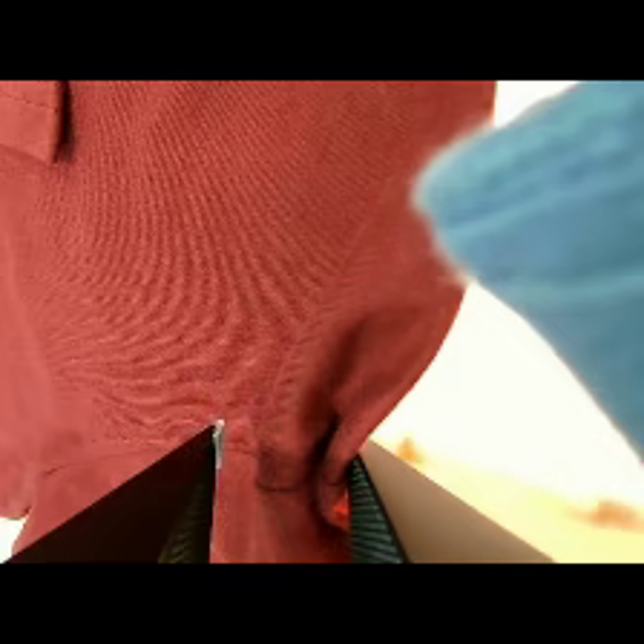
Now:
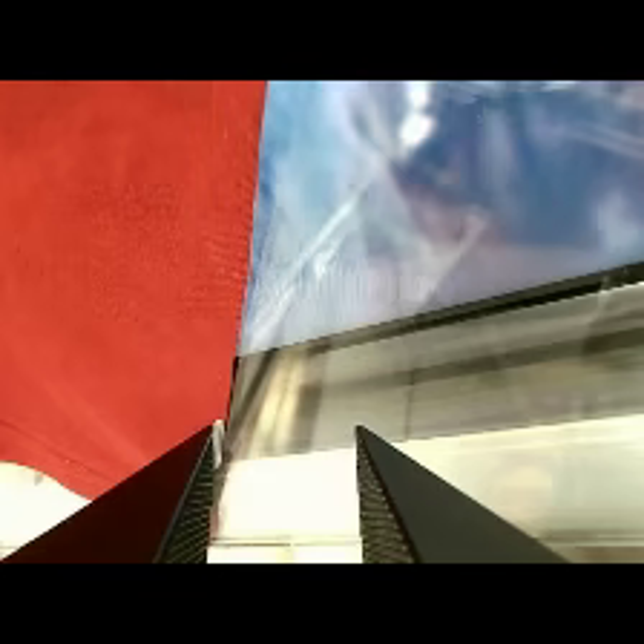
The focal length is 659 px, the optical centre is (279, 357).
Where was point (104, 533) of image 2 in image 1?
on the gripper
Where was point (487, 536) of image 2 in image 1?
on the gripper
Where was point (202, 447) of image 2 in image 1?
on the gripper
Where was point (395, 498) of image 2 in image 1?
on the gripper
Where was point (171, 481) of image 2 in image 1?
on the gripper
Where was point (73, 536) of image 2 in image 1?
on the gripper
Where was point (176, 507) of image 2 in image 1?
on the gripper
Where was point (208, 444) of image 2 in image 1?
on the gripper
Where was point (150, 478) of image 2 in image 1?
on the gripper
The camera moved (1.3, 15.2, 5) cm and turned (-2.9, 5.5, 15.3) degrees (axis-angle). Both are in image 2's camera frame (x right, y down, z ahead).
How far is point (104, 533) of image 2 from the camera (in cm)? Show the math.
Same point in image 1: it moves with the camera, so can't triangulate
Depth by eye ≈ 12.9 cm
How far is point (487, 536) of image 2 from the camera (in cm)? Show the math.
Same point in image 1: it moves with the camera, so can't triangulate
Depth by eye ≈ 13.0 cm
